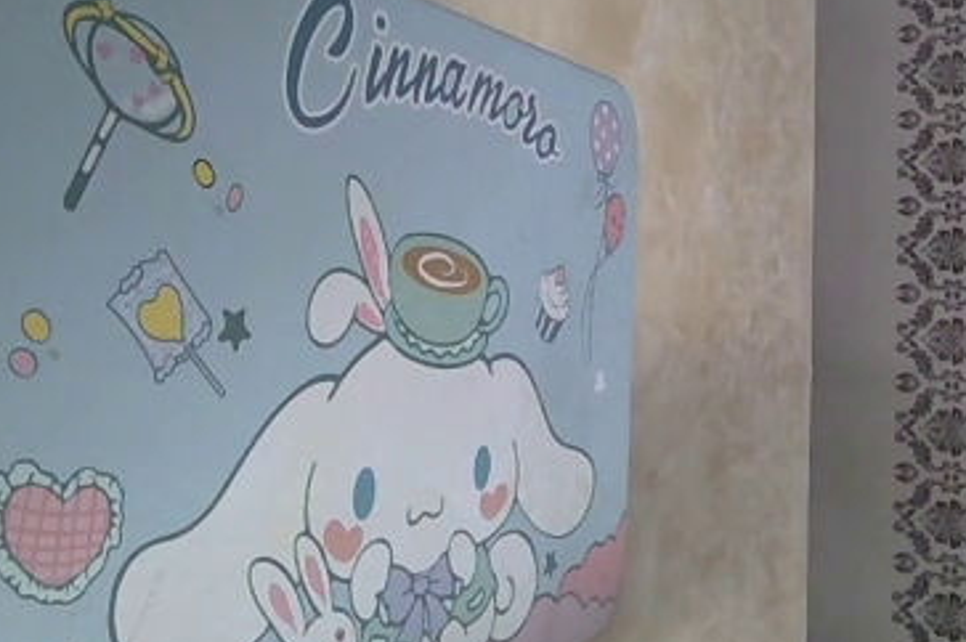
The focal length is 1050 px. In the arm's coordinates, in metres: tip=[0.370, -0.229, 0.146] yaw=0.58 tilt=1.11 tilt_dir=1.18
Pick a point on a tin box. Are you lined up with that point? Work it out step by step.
Tin box: at (171, 372)
Where the gripper would land if it went straight down: (77, 527)
Offset right in the image ~ 0.013 m
Offset up in the image ~ 0.018 m
Image right, in the arm's axes = (cos(yaw), sin(yaw)) = (cos(0.58), sin(0.58)) = (0.836, 0.548)
Image up, in the arm's axes = (-sin(yaw), cos(yaw)) = (-0.548, 0.836)
Move = offset right * image right + offset up * image up = 0.013 * (0.836, 0.548) + 0.018 * (-0.548, 0.836) = (0.001, 0.022) m
Target = tip + move = (0.370, -0.229) + (0.001, 0.022) = (0.371, -0.207) m
Length of the move = sqrt(0.001**2 + 0.022**2) = 0.022 m
Lined up (within 0.02 m)? 0.022 >= 0.02, so no
